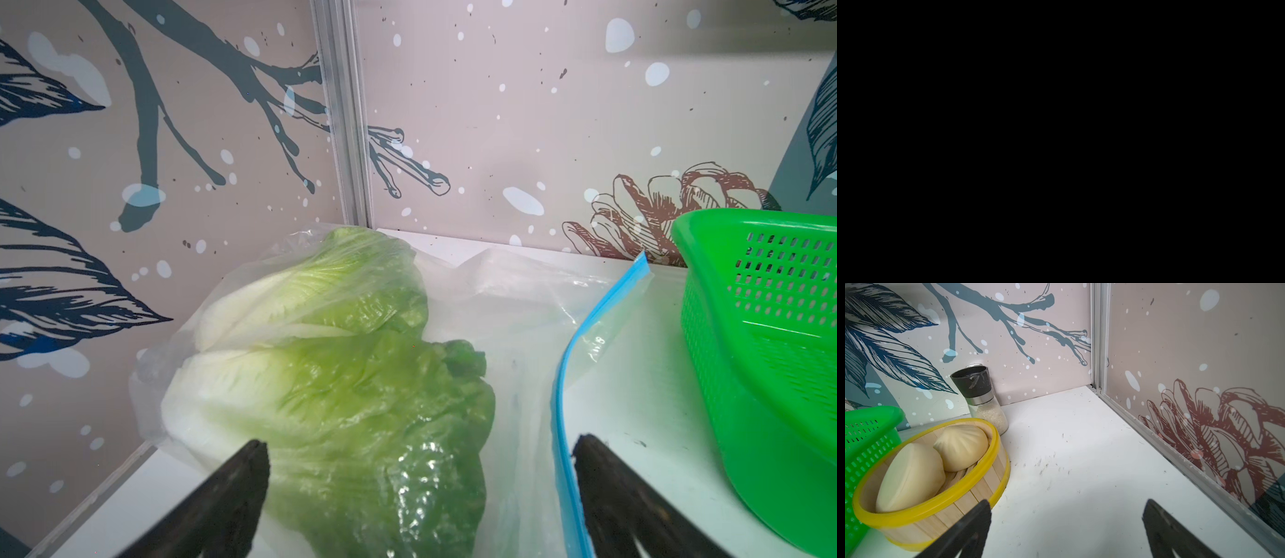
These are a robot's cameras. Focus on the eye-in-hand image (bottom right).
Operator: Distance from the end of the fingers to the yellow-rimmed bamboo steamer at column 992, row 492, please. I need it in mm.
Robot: ~157 mm
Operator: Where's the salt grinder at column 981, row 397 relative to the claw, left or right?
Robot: left
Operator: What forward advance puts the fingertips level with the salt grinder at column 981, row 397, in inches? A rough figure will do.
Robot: ~8 in
